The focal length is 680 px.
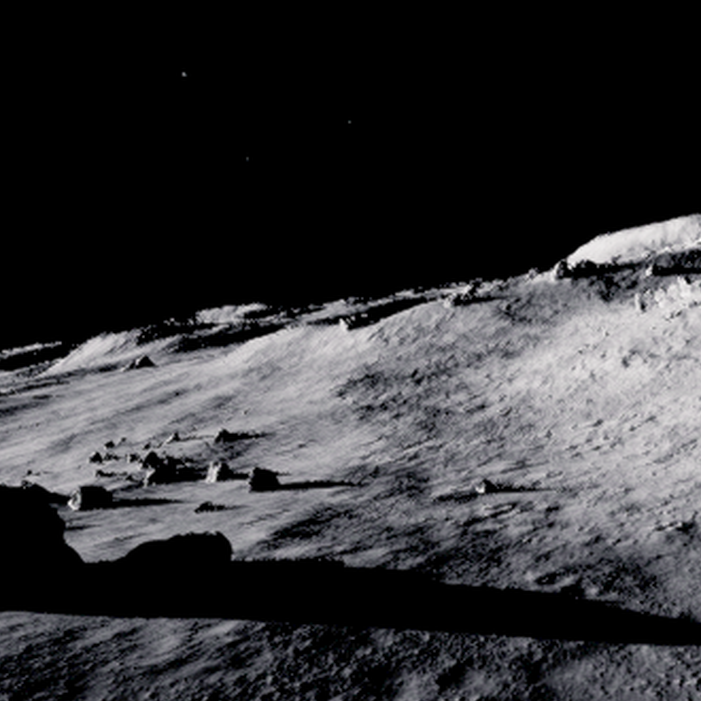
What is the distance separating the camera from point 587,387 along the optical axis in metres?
50.1

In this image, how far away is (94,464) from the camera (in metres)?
60.0

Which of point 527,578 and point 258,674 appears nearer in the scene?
point 258,674

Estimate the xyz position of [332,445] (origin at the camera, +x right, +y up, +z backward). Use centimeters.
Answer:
(-105, -643, -4795)

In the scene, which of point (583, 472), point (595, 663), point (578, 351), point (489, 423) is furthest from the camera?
point (578, 351)

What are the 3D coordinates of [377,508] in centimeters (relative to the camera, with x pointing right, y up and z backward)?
(97, -518, -2304)

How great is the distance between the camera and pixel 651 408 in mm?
38517

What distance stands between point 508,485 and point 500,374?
44.1 meters

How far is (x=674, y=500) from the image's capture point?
1891 cm

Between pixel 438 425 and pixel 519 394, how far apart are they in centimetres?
1022

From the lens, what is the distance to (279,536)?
1991cm

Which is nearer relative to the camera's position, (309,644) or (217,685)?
(217,685)

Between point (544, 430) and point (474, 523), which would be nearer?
point (474, 523)

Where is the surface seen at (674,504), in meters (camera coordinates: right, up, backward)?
(8.88, -4.17, -18.39)

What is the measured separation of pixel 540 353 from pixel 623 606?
2582 inches

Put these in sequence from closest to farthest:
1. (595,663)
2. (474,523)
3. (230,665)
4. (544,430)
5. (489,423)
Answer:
(595,663) → (230,665) → (474,523) → (544,430) → (489,423)

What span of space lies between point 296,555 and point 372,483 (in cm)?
1377

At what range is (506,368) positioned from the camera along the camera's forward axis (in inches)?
2814

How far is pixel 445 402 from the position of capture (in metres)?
57.9

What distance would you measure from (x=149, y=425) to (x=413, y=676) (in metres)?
74.5

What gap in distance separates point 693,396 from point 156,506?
2947 centimetres

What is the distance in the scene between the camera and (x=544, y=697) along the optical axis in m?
8.96
